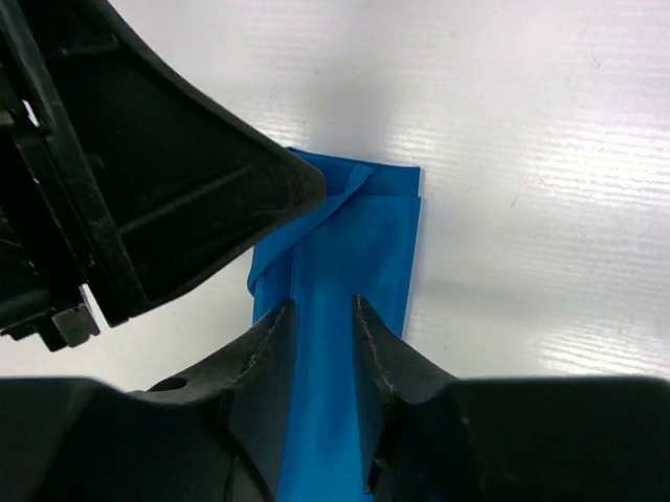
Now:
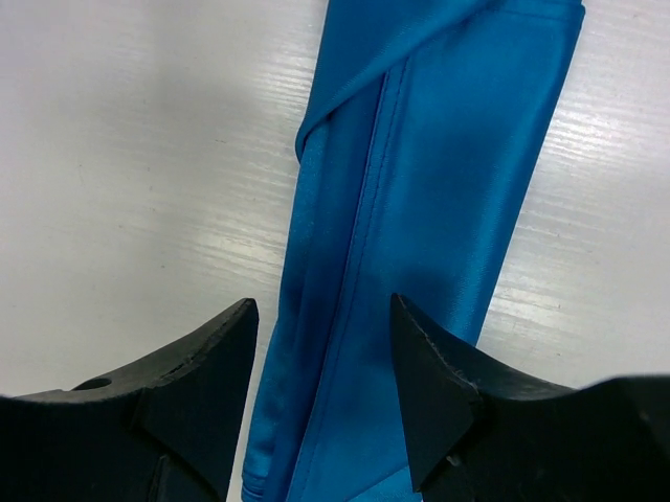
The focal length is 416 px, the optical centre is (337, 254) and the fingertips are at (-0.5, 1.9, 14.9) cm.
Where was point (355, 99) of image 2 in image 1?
[277, 259]
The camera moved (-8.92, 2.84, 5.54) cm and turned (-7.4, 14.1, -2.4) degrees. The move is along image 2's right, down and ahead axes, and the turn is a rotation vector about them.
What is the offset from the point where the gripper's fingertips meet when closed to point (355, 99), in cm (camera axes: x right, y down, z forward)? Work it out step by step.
Match in image 1: (277, 259)
Lens distortion: small
With the camera's turn undone = (277, 259) rotated by (7.4, -14.1, 2.4) degrees = (166, 198)
Disparity in x = 166 - 355 = -189 px
Pixels from centre = 166 - 337 = -171 px
Depth = (focal length * move right - pixels from centre * move ahead) / disparity = (416 * (-8.92) - (-171) * 5.54) / (-189) = (-3710.72 - (-947.34)) / (-189) = -2763.38 / (-189) = 14.6 cm
Right of the camera = (x - centre x) * depth / focal length = (355 - 337) * 14.6 / 416 = 0.6 cm
Down from the camera = (y - centre y) * depth / focal length = (99 - 254) * 14.6 / 416 = -5.4 cm
From the fingertips = (right, down, depth) - fingertips = (0.6, -5.4, 14.6) - (-0.5, 1.9, 14.9) = (1.1, -7.3, -0.3) cm
Between the fingers? no
